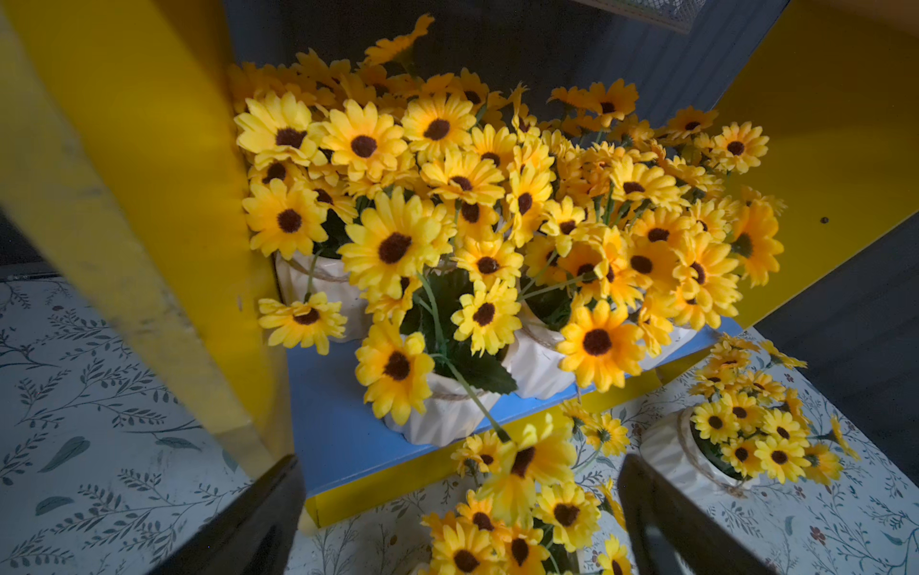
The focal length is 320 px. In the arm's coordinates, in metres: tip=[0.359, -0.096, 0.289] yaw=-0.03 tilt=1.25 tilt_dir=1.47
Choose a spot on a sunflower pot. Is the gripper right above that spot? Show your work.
Sunflower pot: at (330, 278)
Going straight down, the gripper lands at: (391, 571)
Gap right in the image ≈ -0.072 m
Gap up in the image ≈ 0.118 m
Image right, in the arm's axes = (cos(yaw), sin(yaw)) = (cos(-0.03), sin(-0.03)) = (1.000, -0.030)
Image up, in the arm's axes = (-sin(yaw), cos(yaw)) = (0.030, 1.000)
Move = gap right × image right + gap up × image up = -0.072 × (1.000, -0.030) + 0.118 × (0.030, 1.000) = (-0.068, 0.120) m
Goal = tip + move = (0.359, -0.096) + (-0.068, 0.120) = (0.291, 0.024) m
Length of the move = √((-0.068)² + 0.120²) = 0.138 m
Lined up (within 0.02 m)? 0.138 ≥ 0.02, so no
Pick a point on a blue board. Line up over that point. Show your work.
Blue board: at (346, 446)
Going straight down, the gripper lands at: (391, 571)
Gap right in the image ≈ -0.046 m
Gap up in the image ≈ 0.048 m
Image right, in the arm's axes = (cos(yaw), sin(yaw)) = (cos(-0.03), sin(-0.03)) = (1.000, -0.030)
Image up, in the arm's axes = (-sin(yaw), cos(yaw)) = (0.030, 1.000)
Move = gap right × image right + gap up × image up = -0.046 × (1.000, -0.030) + 0.048 × (0.030, 1.000) = (-0.045, 0.049) m
Goal = tip + move = (0.359, -0.096) + (-0.045, 0.049) = (0.314, -0.047) m
Length of the move = √((-0.045)² + 0.049²) = 0.067 m
Lined up before the move (within 0.02 m)? 0.067 ≥ 0.02, so no
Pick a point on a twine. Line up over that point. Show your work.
Twine: at (732, 489)
Going straight down, the gripper lands at: (391, 571)
Gap right in the image ≈ 0.337 m
Gap up in the image ≈ 0.062 m
Image right, in the arm's axes = (cos(yaw), sin(yaw)) = (cos(-0.03), sin(-0.03)) = (1.000, -0.030)
Image up, in the arm's axes = (-sin(yaw), cos(yaw)) = (0.030, 1.000)
Move = gap right × image right + gap up × image up = 0.337 × (1.000, -0.030) + 0.062 × (0.030, 1.000) = (0.339, 0.052) m
Goal = tip + move = (0.359, -0.096) + (0.339, 0.052) = (0.698, -0.044) m
Length of the move = √(0.339² + 0.052²) = 0.343 m
Lined up before the move (within 0.02 m)? 0.343 ≥ 0.02, so no
